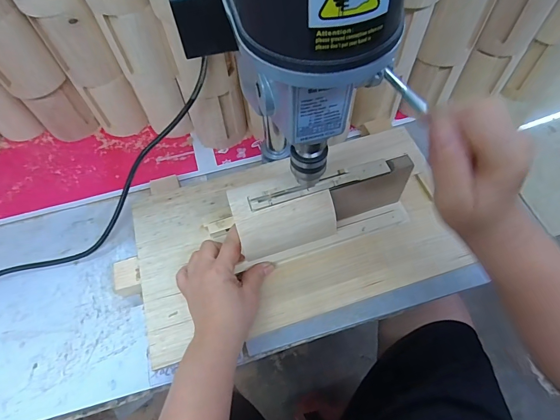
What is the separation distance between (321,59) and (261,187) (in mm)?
196

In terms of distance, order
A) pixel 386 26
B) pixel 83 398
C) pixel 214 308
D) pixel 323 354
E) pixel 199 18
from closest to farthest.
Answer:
pixel 386 26, pixel 199 18, pixel 214 308, pixel 83 398, pixel 323 354

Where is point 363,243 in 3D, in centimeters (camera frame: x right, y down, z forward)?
(9.7, 3.9, 40.8)

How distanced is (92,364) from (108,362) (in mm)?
18

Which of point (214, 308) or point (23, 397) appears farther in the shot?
point (23, 397)

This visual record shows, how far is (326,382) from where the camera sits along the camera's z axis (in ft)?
3.193

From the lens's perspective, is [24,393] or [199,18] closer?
[199,18]

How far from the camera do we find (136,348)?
1.295 feet

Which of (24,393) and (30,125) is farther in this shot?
(30,125)

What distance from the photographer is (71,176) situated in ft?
1.688

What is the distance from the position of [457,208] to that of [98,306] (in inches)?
15.75

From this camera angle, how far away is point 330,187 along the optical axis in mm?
353

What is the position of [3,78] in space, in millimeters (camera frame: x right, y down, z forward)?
(-348, -166, 444)

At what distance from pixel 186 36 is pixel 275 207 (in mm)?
167

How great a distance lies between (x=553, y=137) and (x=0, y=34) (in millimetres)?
728

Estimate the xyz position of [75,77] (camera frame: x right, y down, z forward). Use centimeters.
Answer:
(-26.9, -17.4, 46.4)

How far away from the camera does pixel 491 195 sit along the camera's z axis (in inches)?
8.51

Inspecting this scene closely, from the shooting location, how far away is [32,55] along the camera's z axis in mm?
425

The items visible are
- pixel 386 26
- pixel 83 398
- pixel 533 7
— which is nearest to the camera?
pixel 386 26

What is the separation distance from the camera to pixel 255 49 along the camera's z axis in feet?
0.607

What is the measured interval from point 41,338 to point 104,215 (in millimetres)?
164

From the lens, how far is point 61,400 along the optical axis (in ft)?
1.216

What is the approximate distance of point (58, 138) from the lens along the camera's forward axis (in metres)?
0.553
